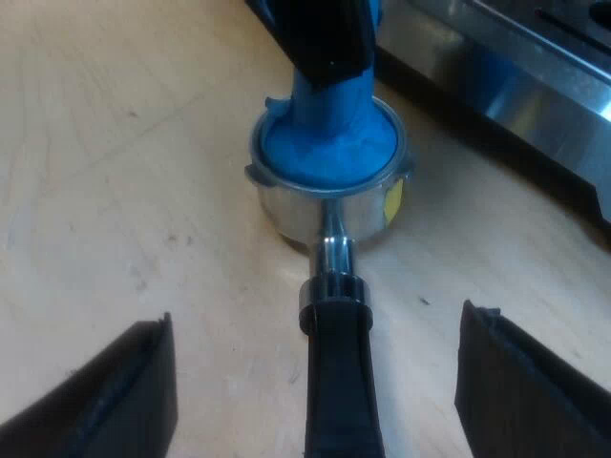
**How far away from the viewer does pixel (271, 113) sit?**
Relative to the camera, pixel (271, 113) sits at a depth of 0.219 m.

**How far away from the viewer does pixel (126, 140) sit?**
Relative to the camera, pixel (126, 140) sits at a depth of 0.272 m.

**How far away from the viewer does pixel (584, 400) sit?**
Relative to the camera, pixel (584, 400) sits at a depth of 0.081 m.

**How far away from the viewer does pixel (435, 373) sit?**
Relative to the camera, pixel (435, 373) sits at a depth of 0.214 m.

